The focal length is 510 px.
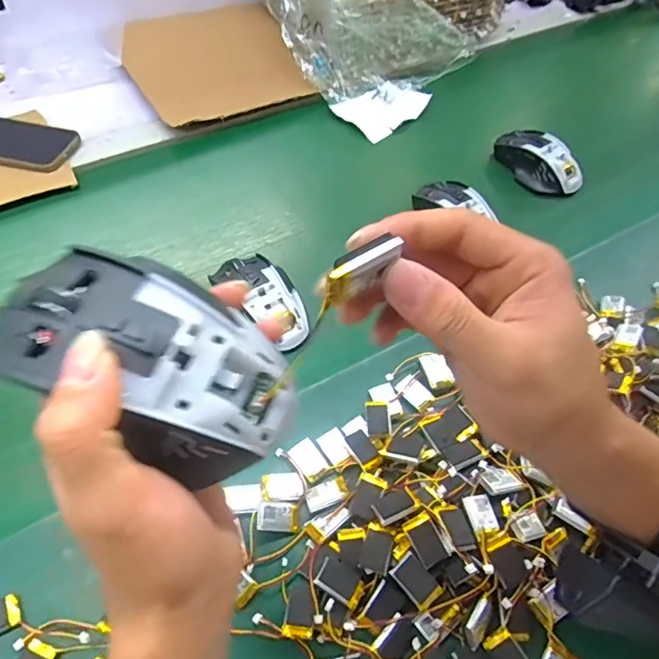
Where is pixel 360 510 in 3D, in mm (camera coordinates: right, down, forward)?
(22, 131, 372)

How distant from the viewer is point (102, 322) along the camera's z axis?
7.03 inches

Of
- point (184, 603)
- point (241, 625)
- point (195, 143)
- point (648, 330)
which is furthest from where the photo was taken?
point (195, 143)

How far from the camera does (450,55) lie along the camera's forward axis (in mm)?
826

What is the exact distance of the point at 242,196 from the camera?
681 mm

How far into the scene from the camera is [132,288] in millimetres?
194

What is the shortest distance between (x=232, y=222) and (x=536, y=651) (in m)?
0.48

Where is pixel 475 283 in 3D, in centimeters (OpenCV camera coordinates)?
(6.3, -1.9, 22.0)

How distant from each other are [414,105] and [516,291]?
0.60 meters

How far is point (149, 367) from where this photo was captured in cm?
17.9

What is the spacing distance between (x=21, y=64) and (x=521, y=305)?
843mm

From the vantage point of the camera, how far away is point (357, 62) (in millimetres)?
745

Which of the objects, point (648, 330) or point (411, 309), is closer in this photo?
point (411, 309)

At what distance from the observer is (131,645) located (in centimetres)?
18.1

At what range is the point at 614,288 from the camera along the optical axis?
1.874 feet

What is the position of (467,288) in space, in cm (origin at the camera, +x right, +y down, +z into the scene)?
(6.0, -1.8, 22.4)

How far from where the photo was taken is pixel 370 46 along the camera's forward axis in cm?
73.8

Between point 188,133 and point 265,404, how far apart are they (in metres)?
0.56

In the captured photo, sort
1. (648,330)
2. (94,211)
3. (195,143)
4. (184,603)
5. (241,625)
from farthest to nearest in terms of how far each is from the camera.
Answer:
(195,143)
(94,211)
(648,330)
(241,625)
(184,603)

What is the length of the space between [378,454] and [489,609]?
0.13 metres

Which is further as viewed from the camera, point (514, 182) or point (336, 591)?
point (514, 182)

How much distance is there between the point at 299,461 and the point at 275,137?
0.47 m

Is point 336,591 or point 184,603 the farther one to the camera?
point 336,591
